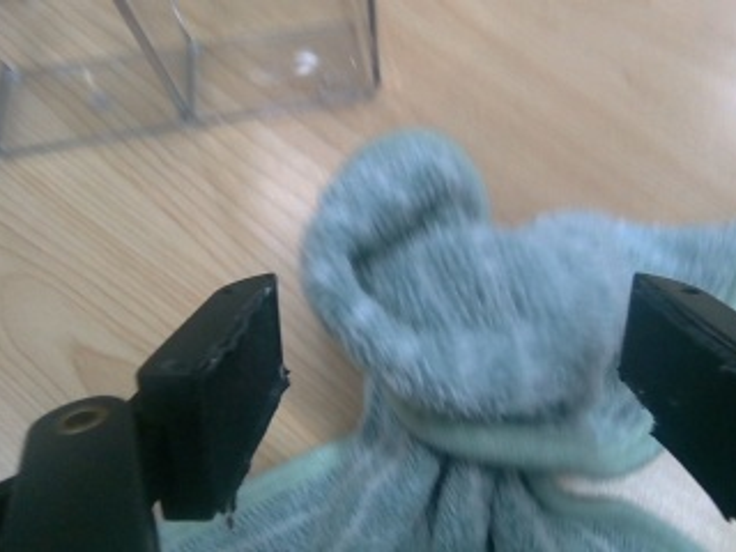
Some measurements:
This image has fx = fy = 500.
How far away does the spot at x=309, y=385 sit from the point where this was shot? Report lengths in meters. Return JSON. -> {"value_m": 0.169}
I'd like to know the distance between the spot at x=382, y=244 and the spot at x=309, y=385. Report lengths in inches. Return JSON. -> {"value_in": 3.0}
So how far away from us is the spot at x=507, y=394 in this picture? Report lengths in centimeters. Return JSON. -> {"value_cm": 11.3}
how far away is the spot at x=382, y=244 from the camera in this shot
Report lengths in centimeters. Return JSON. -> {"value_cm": 11.2}
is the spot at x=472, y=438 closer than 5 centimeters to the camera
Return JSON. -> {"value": false}
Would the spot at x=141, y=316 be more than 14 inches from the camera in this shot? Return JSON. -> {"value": false}
